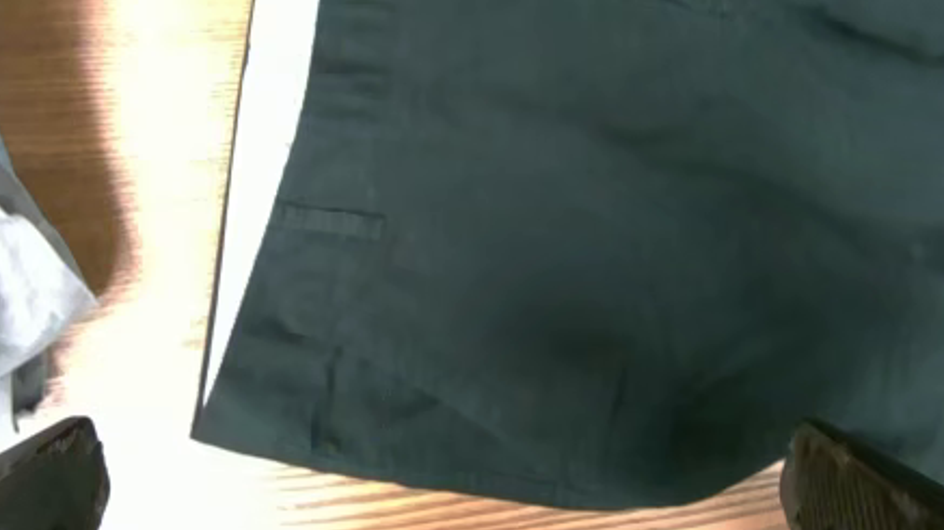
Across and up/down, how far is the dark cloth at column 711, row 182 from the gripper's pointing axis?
Right 135 mm, down 76 mm.
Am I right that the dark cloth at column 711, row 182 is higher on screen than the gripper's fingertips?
Yes.
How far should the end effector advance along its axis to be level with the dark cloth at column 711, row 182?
259 mm.
